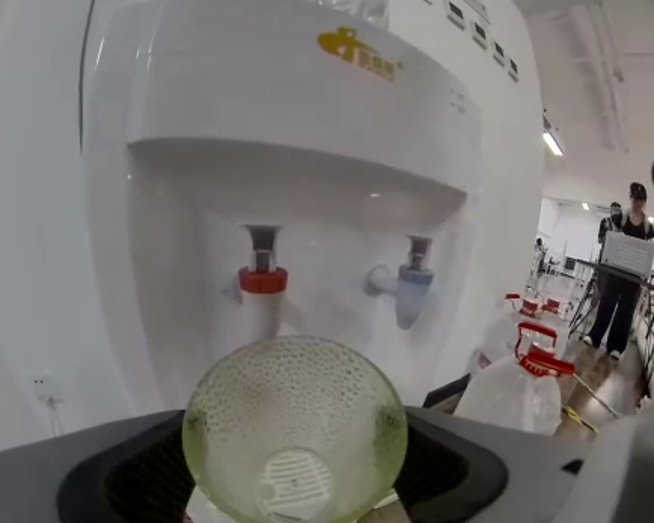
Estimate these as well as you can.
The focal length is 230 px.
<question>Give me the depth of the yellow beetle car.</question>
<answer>not in this picture</answer>
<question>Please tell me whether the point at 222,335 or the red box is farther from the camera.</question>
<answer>not in this picture</answer>
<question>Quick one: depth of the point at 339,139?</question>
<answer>129 mm</answer>
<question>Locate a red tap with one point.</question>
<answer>262,285</answer>
